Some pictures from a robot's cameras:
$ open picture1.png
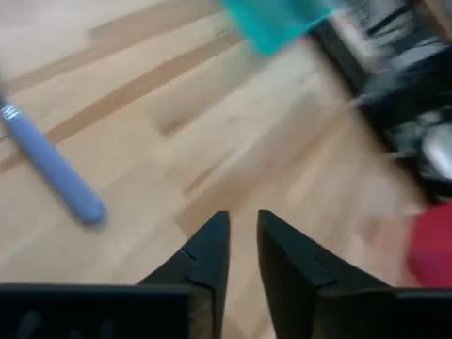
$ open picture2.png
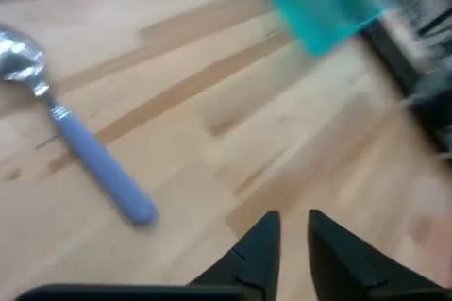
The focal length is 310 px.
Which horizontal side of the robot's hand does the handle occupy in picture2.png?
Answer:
left
